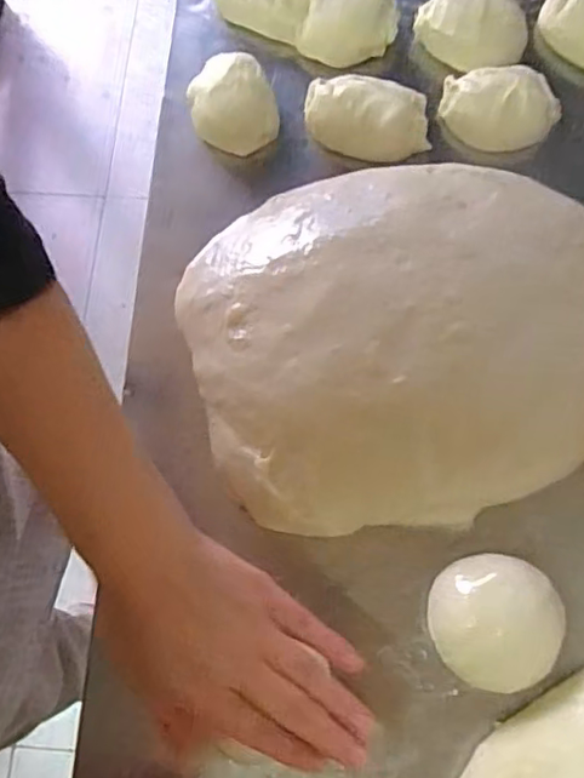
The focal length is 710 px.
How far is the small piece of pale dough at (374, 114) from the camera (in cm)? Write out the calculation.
Edge pixels: (304, 120), (428, 120)
True size ≈ 9.1 cm
Size in pixels = 428 - 304 = 124 px
Depth = focal length * true size / size in pixels = 710 * 9.1 / 124 = 52.1 cm
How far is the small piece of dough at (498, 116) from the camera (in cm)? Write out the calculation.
Edge pixels: (436, 111), (560, 111)
True size ≈ 9.1 cm
Size in pixels = 560 - 436 = 124 px
Depth = focal length * true size / size in pixels = 710 * 9.1 / 124 = 52.1 cm
